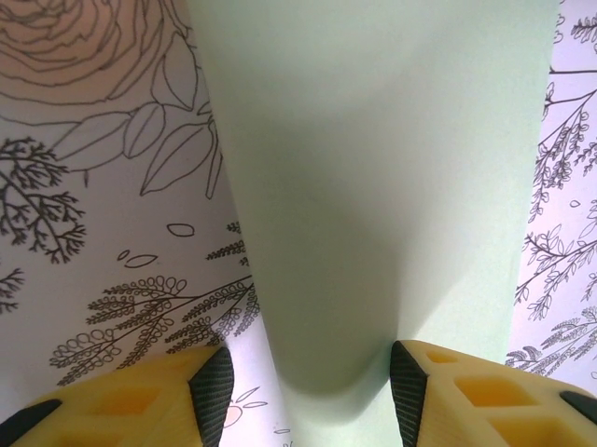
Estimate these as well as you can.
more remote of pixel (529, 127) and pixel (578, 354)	pixel (578, 354)
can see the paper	yes
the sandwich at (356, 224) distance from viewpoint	no sandwich visible
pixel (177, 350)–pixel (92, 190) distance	42 millimeters
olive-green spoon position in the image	not visible
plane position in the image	not found
